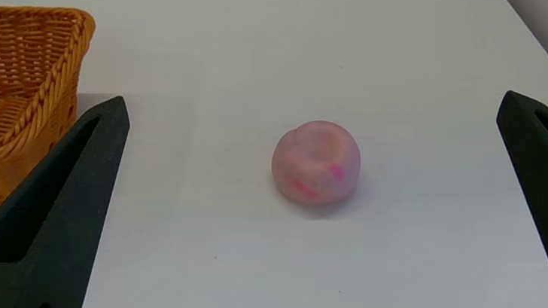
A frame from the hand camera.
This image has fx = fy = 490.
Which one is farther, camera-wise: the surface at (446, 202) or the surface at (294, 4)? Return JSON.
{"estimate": "surface at (294, 4)"}
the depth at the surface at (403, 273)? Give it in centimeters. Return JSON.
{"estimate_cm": 32.7}
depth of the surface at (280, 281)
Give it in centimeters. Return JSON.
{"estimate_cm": 32.6}
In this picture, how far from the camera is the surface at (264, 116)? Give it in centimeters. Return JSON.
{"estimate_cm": 45.2}
